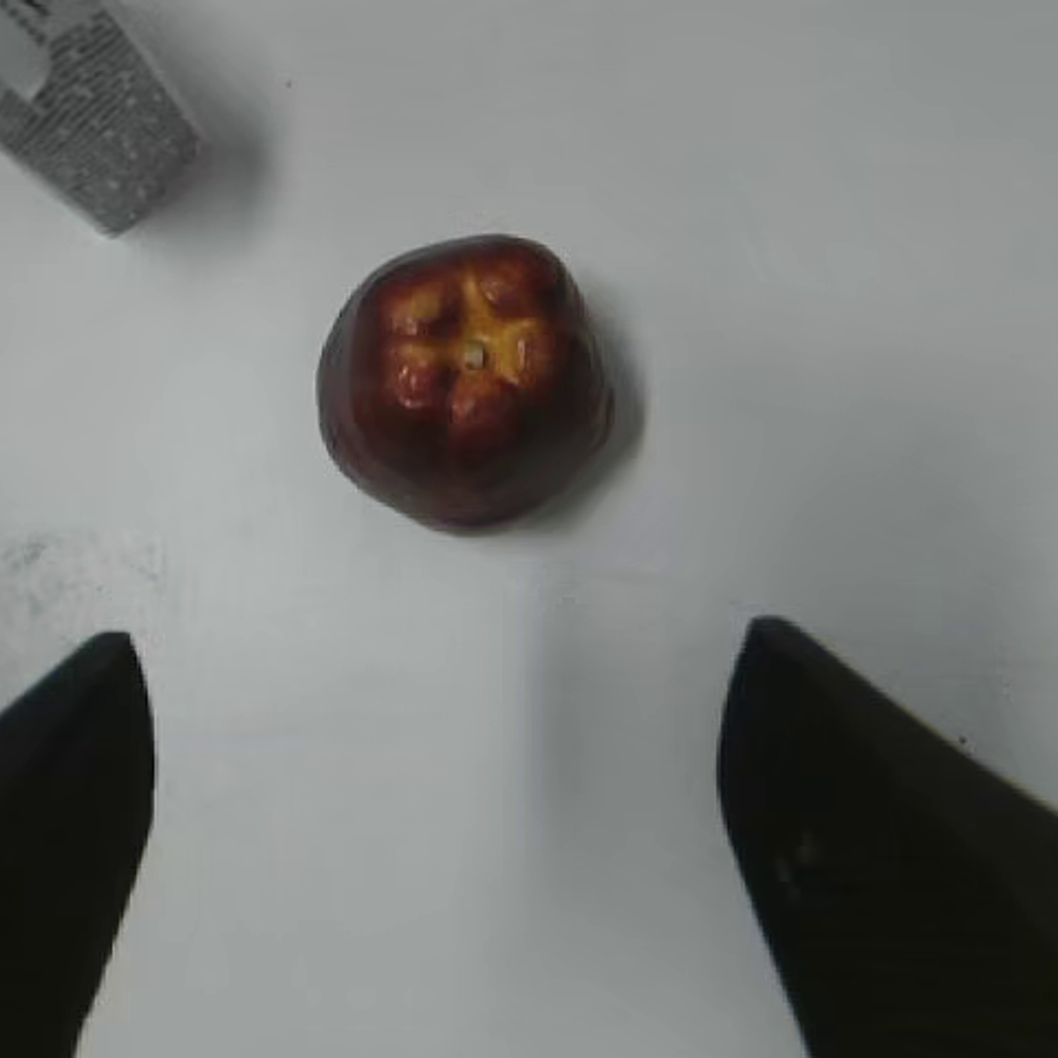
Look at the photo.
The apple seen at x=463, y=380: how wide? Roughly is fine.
Something like 0.06 meters.
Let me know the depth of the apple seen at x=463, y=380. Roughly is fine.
Estimated at 0.20 meters.
